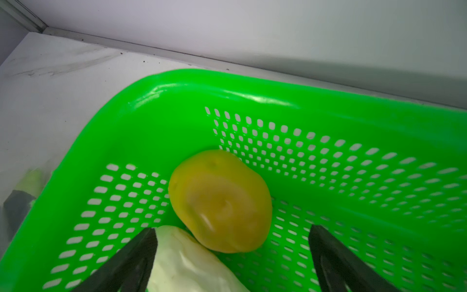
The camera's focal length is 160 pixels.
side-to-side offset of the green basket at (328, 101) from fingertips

The sideways correction needed to align the end effector with the green basket is 4.9 centimetres to the right.

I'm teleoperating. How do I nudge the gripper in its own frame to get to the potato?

The hand-frame displacement from the fingertips to the potato is 0.6 centimetres to the left, 0.1 centimetres up and 2.4 centimetres forward.

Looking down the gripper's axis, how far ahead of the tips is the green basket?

Along the gripper's pointing direction, the green basket lies ahead of the fingertips by 1.7 centimetres.

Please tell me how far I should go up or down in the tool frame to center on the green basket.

To line the gripper up with the green basket in its own frame, it must move 6.8 centimetres up.

